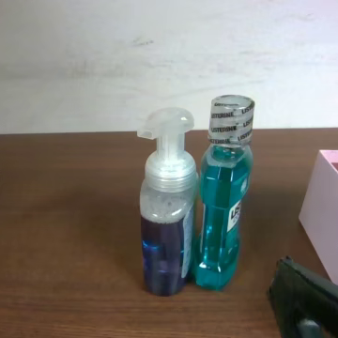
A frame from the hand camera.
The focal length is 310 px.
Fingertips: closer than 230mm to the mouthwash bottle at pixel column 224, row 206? Yes
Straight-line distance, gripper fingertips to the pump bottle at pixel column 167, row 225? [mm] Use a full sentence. Measured at the fingertips, my distance to the pump bottle at pixel column 167, row 225 is 151mm.
